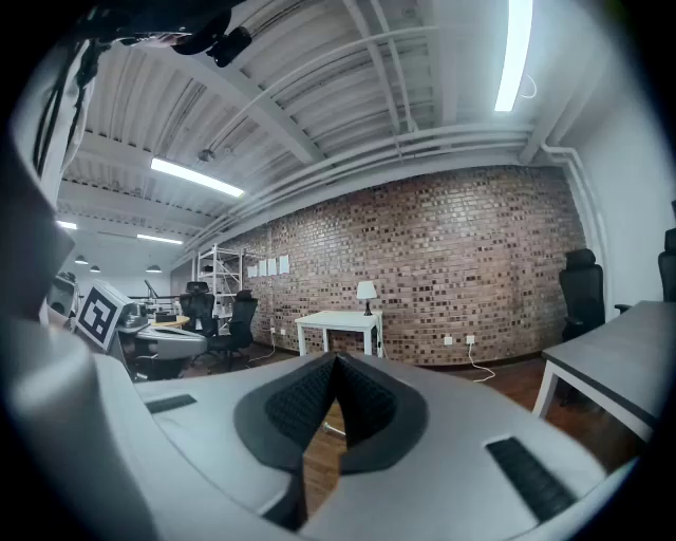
between the spot at pixel <330, 316> and the spot at pixel <354, 205> which is further from camera
1. the spot at pixel <330, 316>
2. the spot at pixel <354, 205>
=> 2. the spot at pixel <354, 205>
in the picture how much farther away the spot at pixel <240, 304> is than the spot at pixel <398, 198>
1. 0.30m
2. 0.14m
3. 0.03m
4. 0.07m
=> 1. 0.30m
which is deeper the spot at pixel <383, 333> or the spot at pixel <342, 239>
1. the spot at pixel <342, 239>
2. the spot at pixel <383, 333>
=> 1. the spot at pixel <342, 239>
